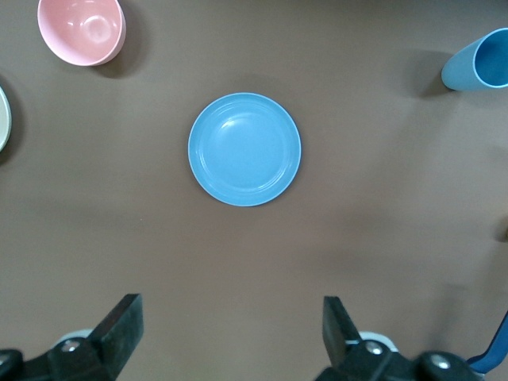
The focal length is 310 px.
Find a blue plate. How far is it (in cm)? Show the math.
Pixel: (244, 149)
Endpoints: (187, 150), (301, 150)
Size in pixels = 301 − 187 = 114 px
Physical size ≈ 20.1 cm
Depth = focal length × physical size / size in pixels = 310 × 20.1 / 114 = 54.7 cm
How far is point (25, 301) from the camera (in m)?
0.638
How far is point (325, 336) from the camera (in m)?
0.144
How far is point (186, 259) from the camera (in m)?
0.607
